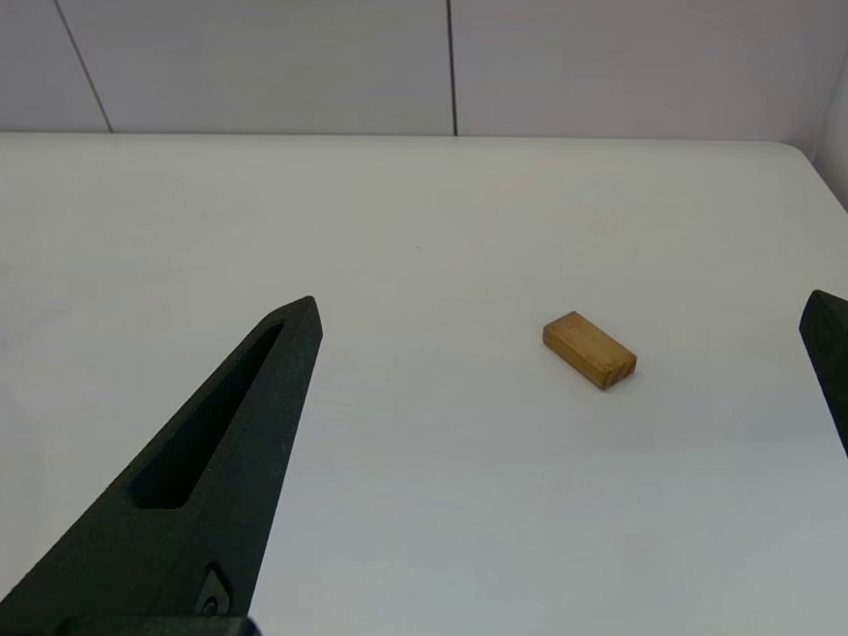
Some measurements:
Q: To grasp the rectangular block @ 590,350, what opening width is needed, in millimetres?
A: 32 mm.
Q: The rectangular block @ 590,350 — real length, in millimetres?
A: 62 mm.
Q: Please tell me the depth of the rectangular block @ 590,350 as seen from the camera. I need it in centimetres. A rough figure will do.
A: 39 cm.
